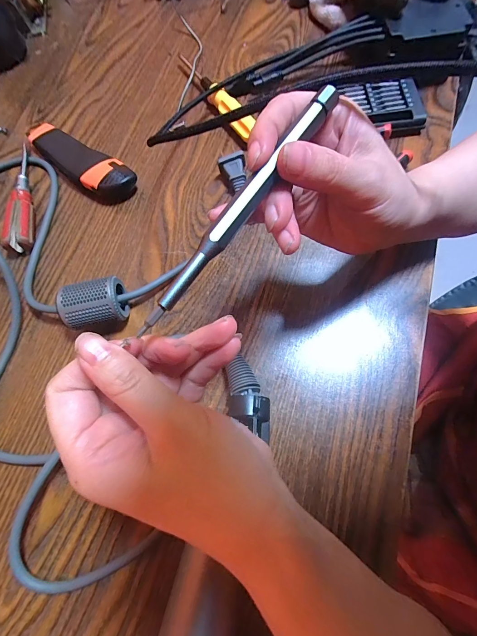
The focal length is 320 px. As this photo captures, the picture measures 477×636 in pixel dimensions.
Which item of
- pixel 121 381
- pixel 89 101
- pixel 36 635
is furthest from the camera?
pixel 89 101

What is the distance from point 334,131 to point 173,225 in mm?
189

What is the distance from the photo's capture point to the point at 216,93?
0.339 m

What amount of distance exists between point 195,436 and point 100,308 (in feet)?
0.550

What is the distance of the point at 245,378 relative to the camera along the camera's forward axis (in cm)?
24.0

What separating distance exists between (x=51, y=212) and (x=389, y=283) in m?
0.334

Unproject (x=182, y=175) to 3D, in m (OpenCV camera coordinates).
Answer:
(-0.058, -0.147, 0.331)

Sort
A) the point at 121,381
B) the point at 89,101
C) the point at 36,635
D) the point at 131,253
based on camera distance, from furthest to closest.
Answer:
1. the point at 89,101
2. the point at 131,253
3. the point at 36,635
4. the point at 121,381

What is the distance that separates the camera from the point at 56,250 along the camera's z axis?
30.9 centimetres

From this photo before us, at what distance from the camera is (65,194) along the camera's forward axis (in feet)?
1.081

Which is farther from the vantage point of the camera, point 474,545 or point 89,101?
point 89,101

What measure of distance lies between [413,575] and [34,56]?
77.1 centimetres

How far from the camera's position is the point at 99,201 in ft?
1.072

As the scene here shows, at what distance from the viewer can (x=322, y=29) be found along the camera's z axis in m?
0.387

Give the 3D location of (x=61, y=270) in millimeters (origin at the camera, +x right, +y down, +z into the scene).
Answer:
(-168, -44, 301)

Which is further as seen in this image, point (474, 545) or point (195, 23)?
point (195, 23)

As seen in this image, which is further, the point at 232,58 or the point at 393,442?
the point at 232,58

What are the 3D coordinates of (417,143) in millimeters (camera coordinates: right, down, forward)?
(183, -178, 326)

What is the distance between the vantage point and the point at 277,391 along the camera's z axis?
0.255m

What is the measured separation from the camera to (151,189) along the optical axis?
0.328 m

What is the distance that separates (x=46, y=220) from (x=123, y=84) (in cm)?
20.0

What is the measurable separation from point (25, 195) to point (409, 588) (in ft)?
1.955

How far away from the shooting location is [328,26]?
1.258 ft
